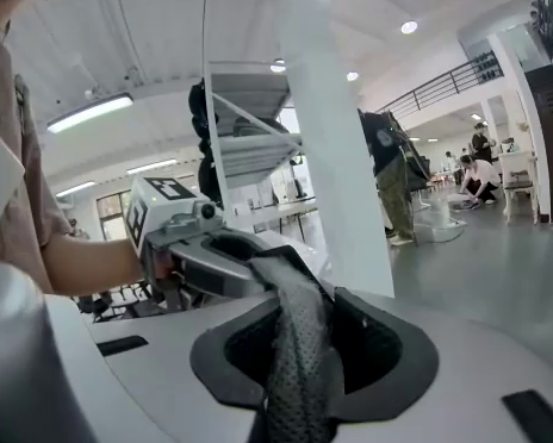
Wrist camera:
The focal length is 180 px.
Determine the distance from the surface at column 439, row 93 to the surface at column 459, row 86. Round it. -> 0.7 m.
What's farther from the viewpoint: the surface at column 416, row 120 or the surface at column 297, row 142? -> The surface at column 416, row 120.
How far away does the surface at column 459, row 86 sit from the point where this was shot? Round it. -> 2.6 m.
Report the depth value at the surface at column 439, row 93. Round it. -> 3.2 m.
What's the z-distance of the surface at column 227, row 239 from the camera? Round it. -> 0.2 m.
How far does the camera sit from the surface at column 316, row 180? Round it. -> 0.8 m.
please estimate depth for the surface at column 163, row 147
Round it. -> 3.5 m.
